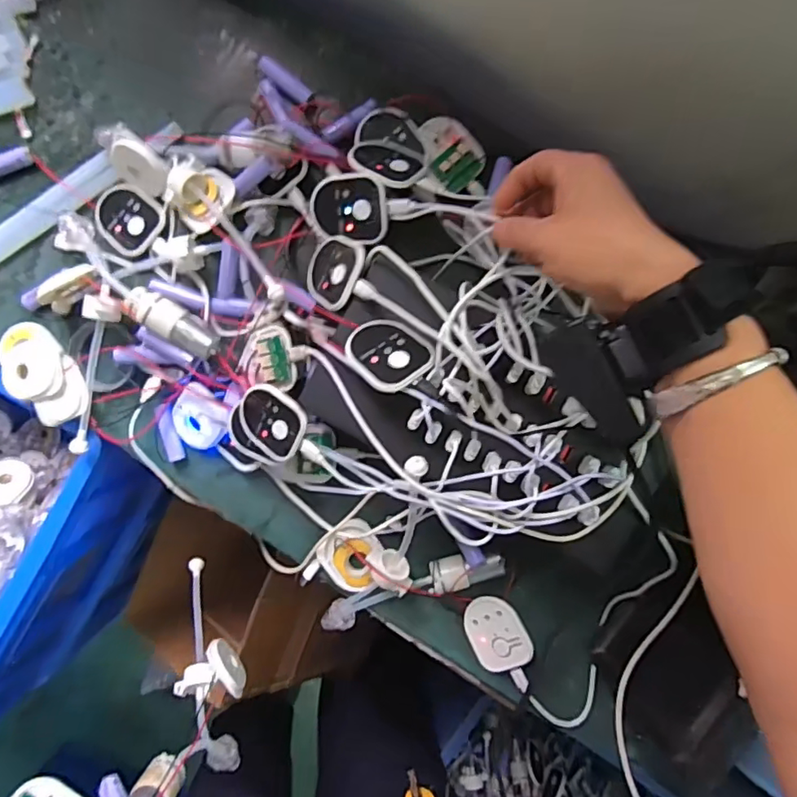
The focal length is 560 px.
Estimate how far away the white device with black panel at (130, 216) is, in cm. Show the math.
Edges: (99, 197), (156, 239)
Real size: about 6.0 cm
Size in pixels = sqrt((156 - 99)^2 + (239 - 197)^2) = 71 px
Depth = focal length * real size / size in pixels = 560 * 6.0 / 71 = 47.3 cm
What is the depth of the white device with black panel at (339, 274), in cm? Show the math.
Edges: (348, 239), (318, 304)
Real size: about 5.2 cm
Size in pixels = sqrt((348 - 318)^2 + (304 - 239)^2) = 72 px
Depth = focal length * real size / size in pixels = 560 * 5.2 / 72 = 40.4 cm
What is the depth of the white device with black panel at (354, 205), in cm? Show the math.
Edges: (309, 209), (387, 209)
Real size: about 5.8 cm
Size in pixels = 387 - 309 = 78 px
Depth = focal length * real size / size in pixels = 560 * 5.8 / 78 = 41.6 cm
